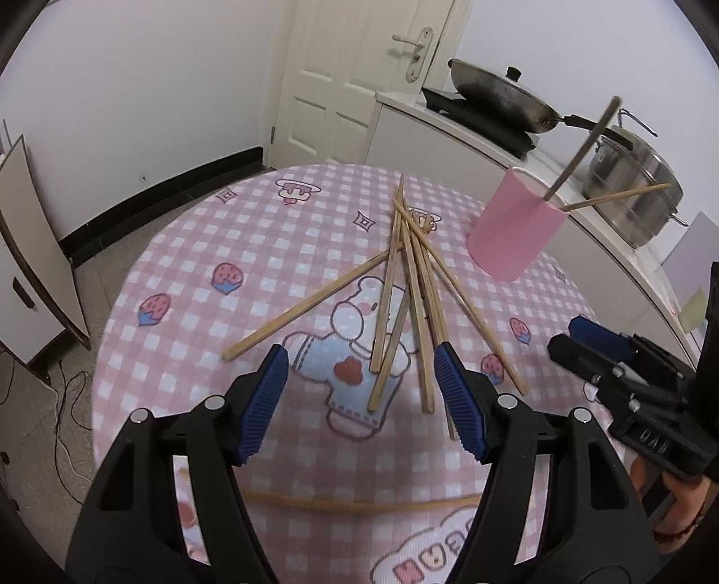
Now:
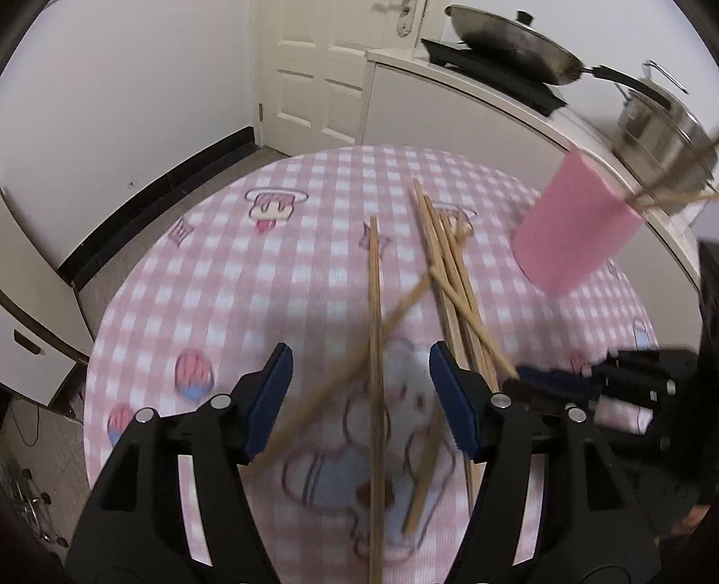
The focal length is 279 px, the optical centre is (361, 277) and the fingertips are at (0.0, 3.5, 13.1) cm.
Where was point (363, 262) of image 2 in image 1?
[355, 231]
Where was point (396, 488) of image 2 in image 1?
[364, 370]
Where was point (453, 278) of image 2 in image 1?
[416, 252]
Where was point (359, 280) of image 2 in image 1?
[351, 240]
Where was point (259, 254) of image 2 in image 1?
[285, 217]
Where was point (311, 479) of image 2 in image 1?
[302, 350]
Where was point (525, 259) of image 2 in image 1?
[475, 250]
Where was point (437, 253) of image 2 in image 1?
[407, 236]
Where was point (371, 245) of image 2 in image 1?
[361, 223]
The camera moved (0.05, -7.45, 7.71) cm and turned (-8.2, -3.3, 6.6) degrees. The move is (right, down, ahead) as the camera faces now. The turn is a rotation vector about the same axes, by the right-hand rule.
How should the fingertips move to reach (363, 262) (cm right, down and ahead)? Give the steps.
Match in image 1: (355, 231)
Lens distortion: small
Without the rotation = (355, 231) rotated by (8.2, 3.3, -6.6) degrees = (363, 189)
Parallax in y = 189 − 262 = -73 px
Pixels from centre = 189 − 277 = -88 px
Depth = (focal length × move down − pixels from centre × move ahead) / parallax = (279 × (-7.45) − (-88) × 7.71) / (-73) = (-2078.55 − (-678.48)) / (-73) = -1400.07 / (-73) = 19.2 cm
Right of the camera = (x − centre x) × depth / focal length = (363 − 361) × 19.2 / 279 = 0.1 cm
Down from the camera = (y − centre y) × depth / focal length = (262 − 277) × 19.2 / 279 = -1.0 cm
From the fingertips = (right, down, depth) − fingertips = (0.1, -1.0, 19.2) − (0.0, 3.5, 13.1) = (0.1, -4.5, 6.1) cm
Between the fingers? no
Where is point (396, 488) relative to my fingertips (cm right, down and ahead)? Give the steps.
Match in image 1: (364, 370)
Lens distortion: too large to triangulate
Depth by eye ≈ 11.4 cm
Right of the camera ≈ 1.8 cm
Down from the camera ≈ 11.1 cm
From the fingertips = (right, down, depth) − fingertips = (1.8, 11.1, 11.4) − (0.0, 3.5, 13.1) = (1.8, 7.6, -1.7) cm
Between the fingers? no
